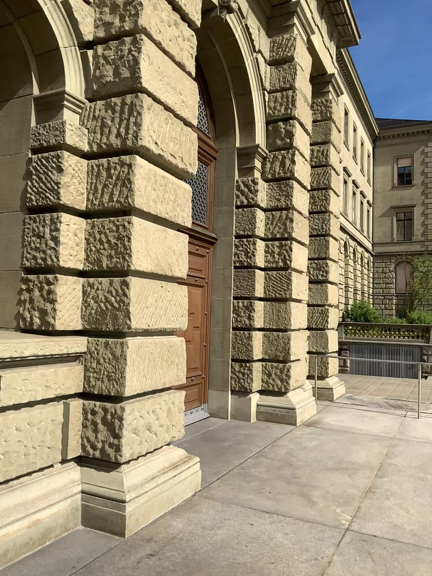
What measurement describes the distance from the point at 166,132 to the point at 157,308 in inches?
62.0

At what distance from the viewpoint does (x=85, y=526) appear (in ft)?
12.3

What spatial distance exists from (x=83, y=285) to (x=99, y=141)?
1.25m

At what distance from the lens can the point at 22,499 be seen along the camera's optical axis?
3244mm

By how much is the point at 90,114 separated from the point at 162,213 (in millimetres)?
1046

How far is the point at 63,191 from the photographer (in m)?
4.01

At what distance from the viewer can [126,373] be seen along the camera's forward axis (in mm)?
3807

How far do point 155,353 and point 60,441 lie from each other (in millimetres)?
1019

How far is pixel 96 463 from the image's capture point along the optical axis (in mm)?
3895

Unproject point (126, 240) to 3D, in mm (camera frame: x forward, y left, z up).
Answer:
(3951, 738, 339)

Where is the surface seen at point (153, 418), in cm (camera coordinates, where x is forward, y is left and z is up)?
(421, 55, -121)

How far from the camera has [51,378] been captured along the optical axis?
366 cm

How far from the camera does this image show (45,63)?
13.4 feet

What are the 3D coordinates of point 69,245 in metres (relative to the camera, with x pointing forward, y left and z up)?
(3.95, 1.20, 0.30)

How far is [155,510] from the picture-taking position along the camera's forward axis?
3893 millimetres

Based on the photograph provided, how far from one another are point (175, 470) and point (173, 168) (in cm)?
269

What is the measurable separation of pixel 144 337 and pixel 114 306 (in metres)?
0.37

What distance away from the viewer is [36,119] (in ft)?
13.6
